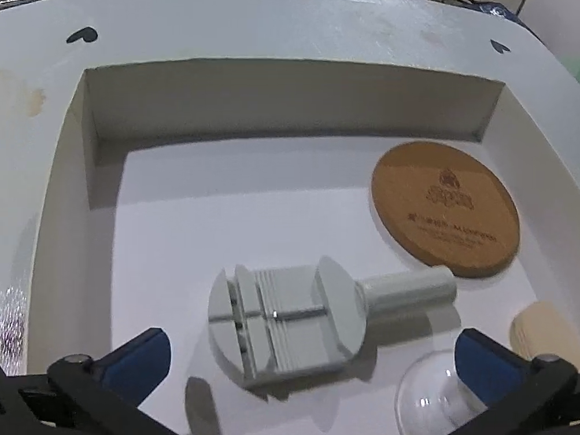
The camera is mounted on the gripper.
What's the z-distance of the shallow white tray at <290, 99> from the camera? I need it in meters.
Maybe 0.248 meters.

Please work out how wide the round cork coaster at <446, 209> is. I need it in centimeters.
Looks like 10.0 centimeters.

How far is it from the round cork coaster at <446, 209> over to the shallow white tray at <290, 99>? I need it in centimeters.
About 11.2 centimeters apart.

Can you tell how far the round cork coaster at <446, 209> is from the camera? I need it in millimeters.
The round cork coaster at <446, 209> sits about 242 millimeters away.

